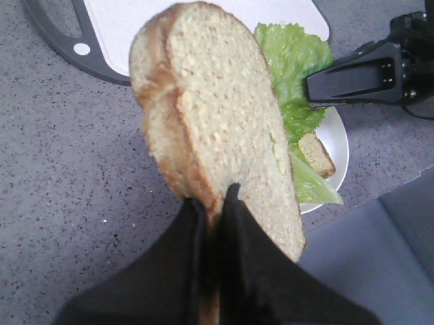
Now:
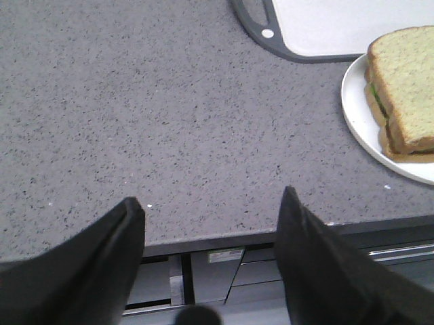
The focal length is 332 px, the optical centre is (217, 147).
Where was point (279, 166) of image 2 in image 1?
[116, 234]
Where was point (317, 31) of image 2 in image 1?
hidden
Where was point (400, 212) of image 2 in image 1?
hidden
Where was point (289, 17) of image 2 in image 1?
[109, 23]
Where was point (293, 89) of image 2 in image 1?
[124, 123]
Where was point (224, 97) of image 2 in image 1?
[31, 150]
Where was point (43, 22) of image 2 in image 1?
out of view
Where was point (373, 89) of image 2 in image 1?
hidden
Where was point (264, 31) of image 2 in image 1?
[76, 46]
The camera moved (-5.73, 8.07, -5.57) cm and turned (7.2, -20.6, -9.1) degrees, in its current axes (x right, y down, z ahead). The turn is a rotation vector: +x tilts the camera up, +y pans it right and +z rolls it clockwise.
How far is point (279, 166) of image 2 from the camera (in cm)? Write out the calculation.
In image 1: (116, 234)
Lens distortion: small
Without the rotation = (116, 234) rotated by (-7.2, 20.6, 9.1) degrees = (221, 267)
Shift in y = 267 - 166 = 101 px
Pixels from centre = 267 - 147 = 120 px
Depth = (focal length * move down - pixels from centre * move ahead) / shift = (332 * 8.07 - 120 * (-5.57)) / 101 = (2679.24 - (-668.4)) / 101 = 3347.64 / 101 = 33.1 cm
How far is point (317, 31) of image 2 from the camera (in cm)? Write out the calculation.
In image 1: hidden, so can't triangulate
Depth ~ 42.7 cm
